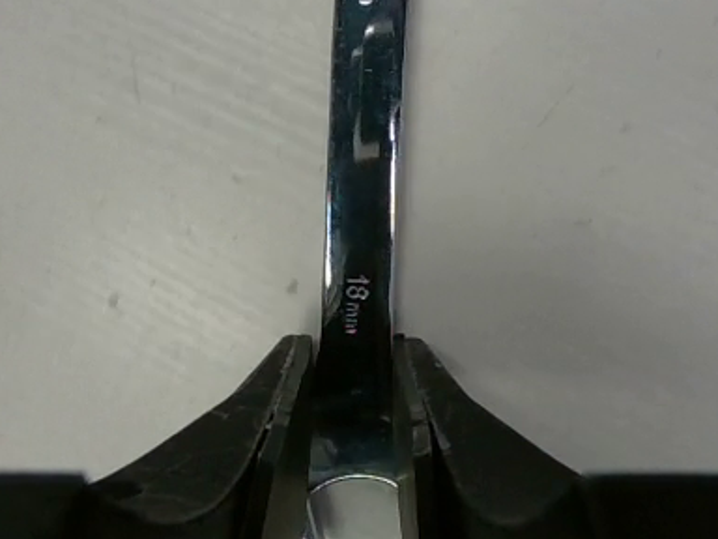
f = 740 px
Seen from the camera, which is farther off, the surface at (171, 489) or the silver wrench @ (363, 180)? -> The silver wrench @ (363, 180)
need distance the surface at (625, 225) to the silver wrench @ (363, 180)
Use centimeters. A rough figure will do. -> 5 cm
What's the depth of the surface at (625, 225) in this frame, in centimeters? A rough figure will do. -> 13 cm
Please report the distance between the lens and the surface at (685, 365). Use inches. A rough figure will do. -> 5 in
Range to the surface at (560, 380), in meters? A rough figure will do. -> 0.14 m
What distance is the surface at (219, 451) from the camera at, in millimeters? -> 88 mm
